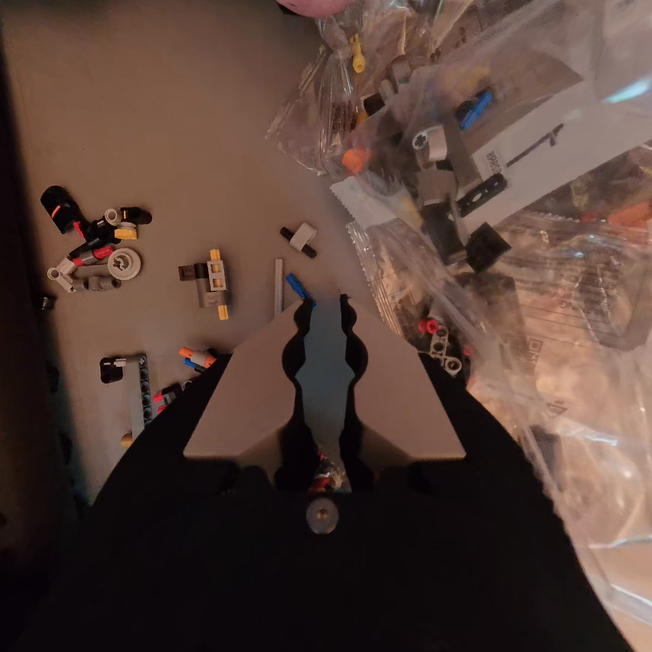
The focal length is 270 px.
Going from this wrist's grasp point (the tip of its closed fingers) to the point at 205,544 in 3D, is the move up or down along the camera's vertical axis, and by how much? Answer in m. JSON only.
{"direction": "down", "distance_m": 0.051}

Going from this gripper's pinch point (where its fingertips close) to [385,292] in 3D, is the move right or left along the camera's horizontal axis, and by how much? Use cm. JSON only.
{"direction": "right", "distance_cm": 3.4}

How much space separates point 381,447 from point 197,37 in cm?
23.3

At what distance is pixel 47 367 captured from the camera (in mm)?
170

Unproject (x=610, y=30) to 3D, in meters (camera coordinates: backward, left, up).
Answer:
(-0.075, -0.078, 0.081)

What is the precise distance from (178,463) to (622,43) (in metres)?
0.158

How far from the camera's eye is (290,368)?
97mm

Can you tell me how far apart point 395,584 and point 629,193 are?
188 mm

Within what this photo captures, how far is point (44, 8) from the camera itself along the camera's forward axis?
16.2 cm

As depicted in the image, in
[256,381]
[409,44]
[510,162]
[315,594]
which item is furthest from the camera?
[409,44]

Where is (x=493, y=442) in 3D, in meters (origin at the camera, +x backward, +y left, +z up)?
(-0.067, -0.041, -0.028)

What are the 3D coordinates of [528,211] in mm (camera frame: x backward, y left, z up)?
(-128, -95, 54)

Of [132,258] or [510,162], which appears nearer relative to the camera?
[510,162]

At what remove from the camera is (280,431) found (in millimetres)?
68

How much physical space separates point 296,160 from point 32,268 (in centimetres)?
17.6

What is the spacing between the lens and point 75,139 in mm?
165

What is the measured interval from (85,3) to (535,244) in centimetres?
28.4

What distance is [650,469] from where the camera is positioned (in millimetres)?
116

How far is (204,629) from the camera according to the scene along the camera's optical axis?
0.123 ft

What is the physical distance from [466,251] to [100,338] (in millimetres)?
214

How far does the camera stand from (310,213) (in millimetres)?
159

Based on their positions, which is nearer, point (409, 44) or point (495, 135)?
point (495, 135)

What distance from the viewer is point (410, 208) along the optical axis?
136 millimetres

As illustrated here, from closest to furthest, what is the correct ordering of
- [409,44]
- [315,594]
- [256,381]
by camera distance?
[315,594], [256,381], [409,44]

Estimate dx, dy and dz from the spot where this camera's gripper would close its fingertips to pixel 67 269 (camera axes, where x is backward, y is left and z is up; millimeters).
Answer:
(-10, 154, 19)

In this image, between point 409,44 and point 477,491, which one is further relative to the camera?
point 409,44

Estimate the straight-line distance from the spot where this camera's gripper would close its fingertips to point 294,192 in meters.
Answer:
0.066
